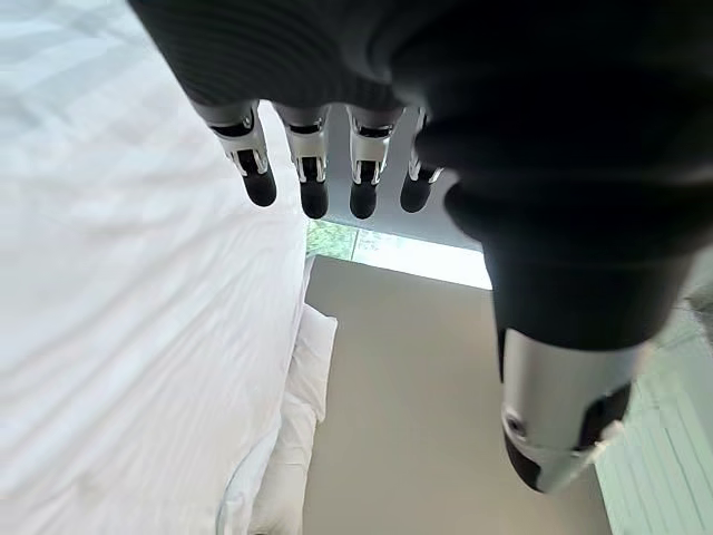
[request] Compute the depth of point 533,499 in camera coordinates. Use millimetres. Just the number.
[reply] 1489
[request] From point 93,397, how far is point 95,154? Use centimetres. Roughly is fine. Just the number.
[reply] 20
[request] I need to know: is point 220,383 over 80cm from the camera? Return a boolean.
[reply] False
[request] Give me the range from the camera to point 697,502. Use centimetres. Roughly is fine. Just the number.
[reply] 133
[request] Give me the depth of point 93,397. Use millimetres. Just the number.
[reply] 296
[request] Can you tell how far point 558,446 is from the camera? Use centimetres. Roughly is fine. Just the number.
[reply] 8
